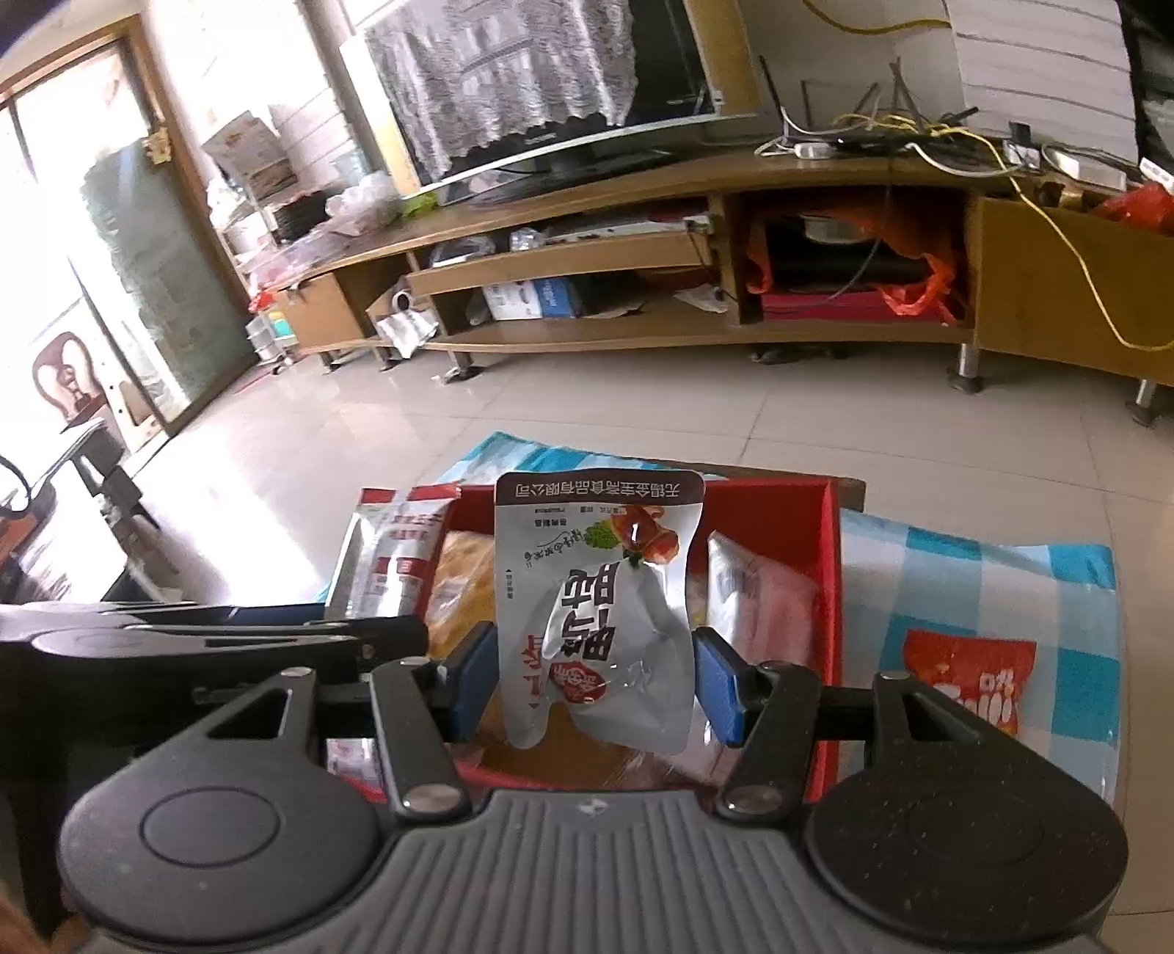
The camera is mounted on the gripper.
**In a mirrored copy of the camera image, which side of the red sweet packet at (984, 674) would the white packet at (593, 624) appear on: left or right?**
Right.

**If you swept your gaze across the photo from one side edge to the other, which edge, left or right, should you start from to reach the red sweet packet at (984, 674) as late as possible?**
Left.

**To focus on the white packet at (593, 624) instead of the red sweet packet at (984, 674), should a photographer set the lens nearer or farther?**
Nearer.

